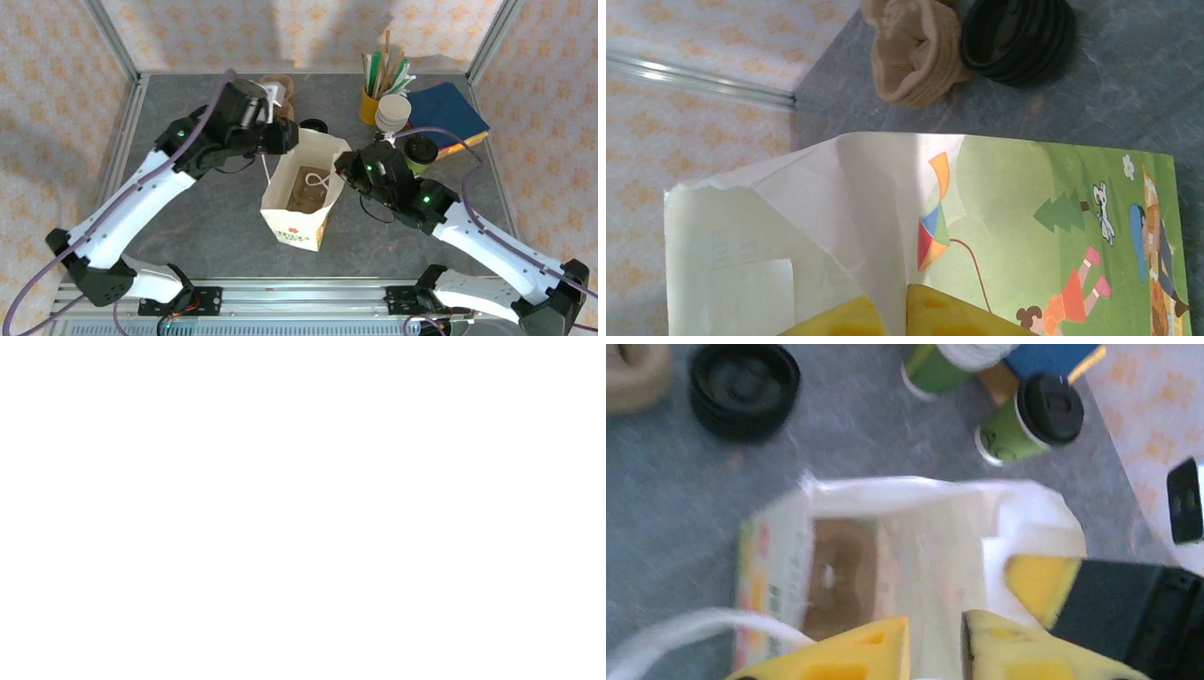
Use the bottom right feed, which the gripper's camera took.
### How far forward is the paper bag at (x=946, y=531), measured from the fingertips along where the gripper points?
12.0 centimeters ahead.

### how much left or right till im lined up with the paper bag at (x=946, y=531)
0.6 centimeters right.

